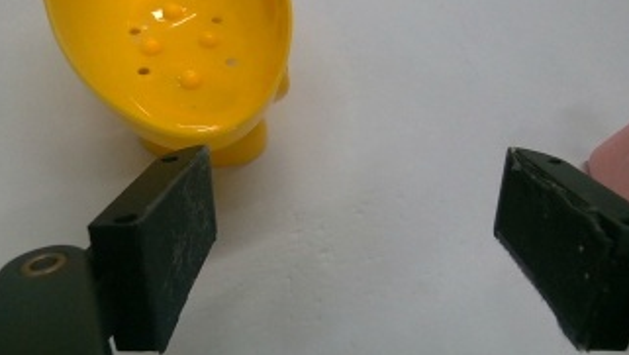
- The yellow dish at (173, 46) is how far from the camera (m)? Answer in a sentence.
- The range from the camera to the yellow dish at (173, 46) is 0.162 m.
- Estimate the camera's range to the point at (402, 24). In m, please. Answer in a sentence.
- The point at (402, 24) appears at a camera distance of 0.230 m.
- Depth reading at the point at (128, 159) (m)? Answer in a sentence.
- The distance from the camera to the point at (128, 159) is 0.160 m.
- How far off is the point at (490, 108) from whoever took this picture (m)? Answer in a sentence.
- In this image, the depth of the point at (490, 108) is roughly 0.210 m.
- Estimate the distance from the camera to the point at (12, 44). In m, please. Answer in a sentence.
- The estimated depth of the point at (12, 44) from the camera is 0.178 m.
